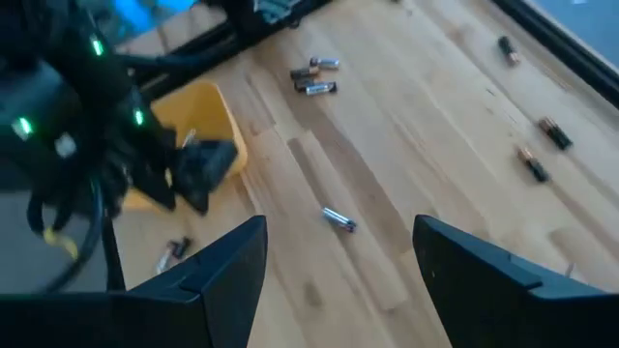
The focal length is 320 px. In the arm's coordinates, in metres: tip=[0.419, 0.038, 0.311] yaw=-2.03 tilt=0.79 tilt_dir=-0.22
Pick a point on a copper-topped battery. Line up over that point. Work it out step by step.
Copper-topped battery: at (548, 126)
Going straight down, the gripper lands at: (383, 285)
Gap right in the image ~ 0.235 m
Gap up in the image ~ 0.198 m
Image right, in the arm's axes = (cos(yaw), sin(yaw)) = (cos(-2.03), sin(-2.03)) = (-0.443, -0.896)
Image up, in the arm's axes = (-sin(yaw), cos(yaw)) = (0.896, -0.443)
Move = gap right * image right + gap up * image up = 0.235 * (-0.443, -0.896) + 0.198 * (0.896, -0.443) = (0.073, -0.298) m
Target = tip + move = (0.419, 0.038) + (0.073, -0.298) = (0.492, -0.260) m
Length of the move = sqrt(0.073**2 + (-0.298)**2) = 0.307 m
Lined up before the move (within 0.02 m)? 0.307 >= 0.02, so no
